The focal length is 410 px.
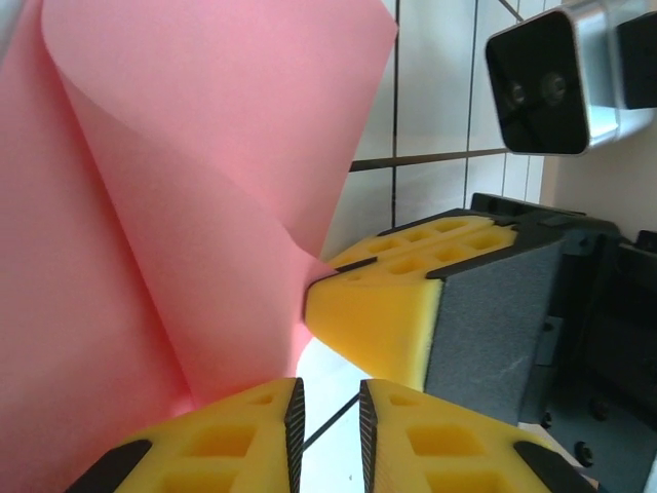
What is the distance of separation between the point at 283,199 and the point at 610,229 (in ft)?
0.31

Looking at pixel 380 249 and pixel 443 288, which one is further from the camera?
pixel 380 249

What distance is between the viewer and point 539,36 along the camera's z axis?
0.12 m

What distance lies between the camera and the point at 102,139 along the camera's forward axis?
7.8 centimetres

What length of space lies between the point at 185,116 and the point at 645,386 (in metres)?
0.13

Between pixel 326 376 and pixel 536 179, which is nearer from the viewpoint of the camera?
pixel 326 376

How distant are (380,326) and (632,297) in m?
0.07

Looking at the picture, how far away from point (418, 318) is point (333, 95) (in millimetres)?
80

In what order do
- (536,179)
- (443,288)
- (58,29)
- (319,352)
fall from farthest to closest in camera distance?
1. (536,179)
2. (319,352)
3. (443,288)
4. (58,29)

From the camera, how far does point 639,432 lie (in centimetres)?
10.1

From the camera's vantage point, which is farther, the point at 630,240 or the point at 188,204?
the point at 630,240

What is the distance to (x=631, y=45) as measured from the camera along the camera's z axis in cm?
10.5

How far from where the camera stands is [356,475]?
190 millimetres

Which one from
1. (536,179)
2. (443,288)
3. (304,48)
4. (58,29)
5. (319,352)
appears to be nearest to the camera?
(58,29)

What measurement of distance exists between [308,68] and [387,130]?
0.06 m

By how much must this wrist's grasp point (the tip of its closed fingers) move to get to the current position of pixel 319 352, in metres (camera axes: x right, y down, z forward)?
(-0.004, 0.004, 0.058)

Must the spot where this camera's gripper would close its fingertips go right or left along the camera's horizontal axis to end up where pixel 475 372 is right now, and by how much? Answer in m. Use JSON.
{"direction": "right", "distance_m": 0.039}

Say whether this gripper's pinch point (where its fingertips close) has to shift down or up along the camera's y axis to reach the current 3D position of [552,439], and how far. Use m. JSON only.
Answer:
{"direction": "down", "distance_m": 0.026}

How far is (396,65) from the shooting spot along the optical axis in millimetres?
169

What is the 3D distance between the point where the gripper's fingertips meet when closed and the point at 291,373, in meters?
0.04

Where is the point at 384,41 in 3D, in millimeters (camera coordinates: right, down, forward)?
(23, -81, 158)

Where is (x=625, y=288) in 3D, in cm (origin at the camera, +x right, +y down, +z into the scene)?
(8.3, 1.1, 11.2)

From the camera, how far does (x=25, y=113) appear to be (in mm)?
69

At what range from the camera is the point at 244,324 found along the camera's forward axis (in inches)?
4.10

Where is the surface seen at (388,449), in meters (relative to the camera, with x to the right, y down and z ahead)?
(0.010, 0.031, 0.063)

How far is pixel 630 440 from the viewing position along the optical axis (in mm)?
103

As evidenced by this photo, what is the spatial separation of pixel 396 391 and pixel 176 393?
0.184 ft
